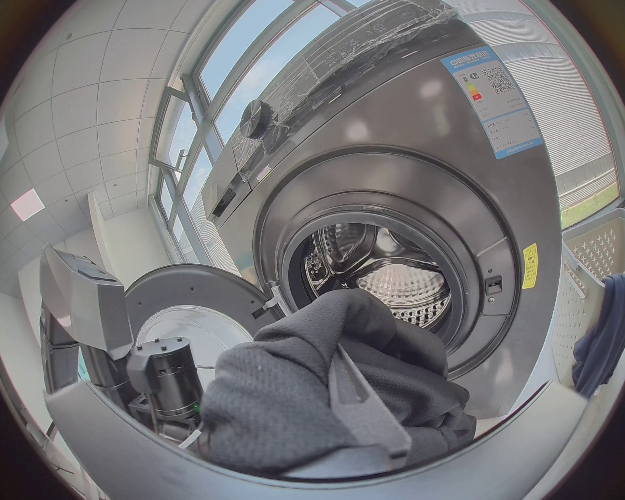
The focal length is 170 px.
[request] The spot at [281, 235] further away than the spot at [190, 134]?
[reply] no
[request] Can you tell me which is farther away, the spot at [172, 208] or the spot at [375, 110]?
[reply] the spot at [172, 208]
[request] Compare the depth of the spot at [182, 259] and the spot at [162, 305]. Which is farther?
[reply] the spot at [182, 259]
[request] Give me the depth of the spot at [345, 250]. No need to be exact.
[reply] 0.58m
